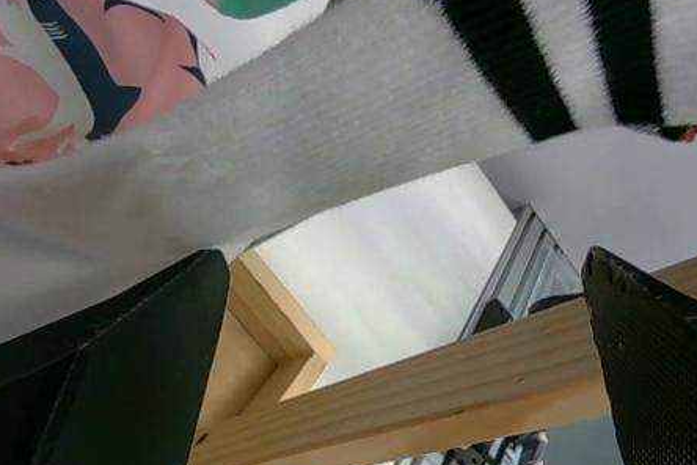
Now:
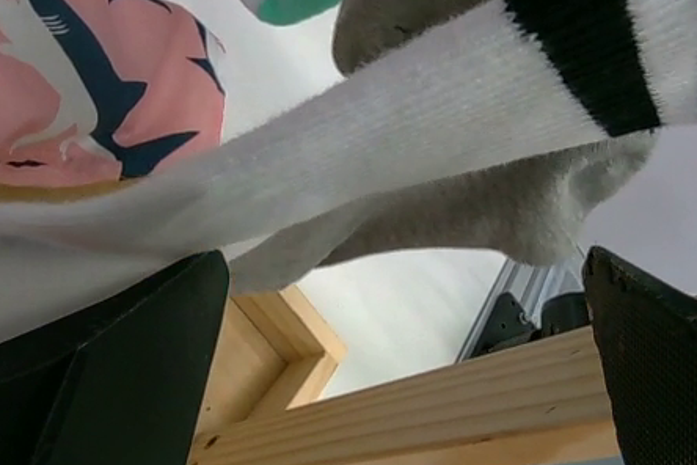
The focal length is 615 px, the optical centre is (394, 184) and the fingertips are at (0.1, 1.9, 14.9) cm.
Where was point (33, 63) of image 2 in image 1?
[33, 65]
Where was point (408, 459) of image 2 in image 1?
[388, 437]
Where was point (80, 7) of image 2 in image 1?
[78, 14]
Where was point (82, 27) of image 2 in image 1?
[79, 33]
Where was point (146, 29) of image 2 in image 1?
[141, 37]
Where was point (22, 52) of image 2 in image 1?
[23, 55]
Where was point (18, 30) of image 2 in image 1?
[19, 34]
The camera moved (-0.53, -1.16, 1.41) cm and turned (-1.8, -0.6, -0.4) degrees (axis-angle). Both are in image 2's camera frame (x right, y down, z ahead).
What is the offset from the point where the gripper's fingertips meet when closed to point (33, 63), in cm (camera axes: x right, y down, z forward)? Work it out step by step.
In image 1: (33, 65)
Lens distortion: small
Corrected for the turn = (33, 65) rotated by (1.8, 0.6, 0.4) degrees = (40, 43)
Parallax in y = 43 − 63 = -20 px
Pixels from centre = 43 − 184 = -141 px
Depth = (focal length × move down − pixels from centre × move ahead) ÷ parallax = (615 × (-1.16) − (-141) × 1.41) ÷ (-20) = (-713.4 − (-198.81)) ÷ (-20) = -514.59 ÷ (-20) = 25.7 cm
Right of the camera = (x − centre x) × depth ÷ focal length = (33 − 394) × 25.7 ÷ 615 = -15.1 cm
Down from the camera = (y − centre y) × depth ÷ focal length = (63 − 184) × 25.7 ÷ 615 = -5.1 cm
From the fingertips = (right, down, depth) − fingertips = (-15.1, -5.1, 25.7) − (0.1, 1.9, 14.9) = (-15.2, -7.0, 10.8) cm
If I closed now, would that point be between the fingertips? no
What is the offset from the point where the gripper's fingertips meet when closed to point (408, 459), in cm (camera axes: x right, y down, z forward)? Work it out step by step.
In image 1: (388, 437)
Lens distortion: small
Corrected for the turn = (388, 437) rotated by (1.8, 0.6, 0.4) degrees = (393, 415)
Parallax in y = 415 − 459 = -44 px
Pixels from centre = 415 − 184 = 231 px
Depth = (focal length × move down − pixels from centre × move ahead) ÷ parallax = (615 × (-1.16) − 231 × 1.41) ÷ (-44) = (-713.4 − 325.71) ÷ (-44) = -1039.11 ÷ (-44) = 23.6 cm
Right of the camera = (x − centre x) × depth ÷ focal length = (408 − 394) × 23.6 ÷ 615 = 0.5 cm
Down from the camera = (y − centre y) × depth ÷ focal length = (459 − 184) × 23.6 ÷ 615 = 10.6 cm
From the fingertips = (right, down, depth) − fingertips = (0.5, 10.6, 23.6) − (0.1, 1.9, 14.9) = (0.4, 8.7, 8.7) cm
If I closed now, would that point be between the fingertips? no
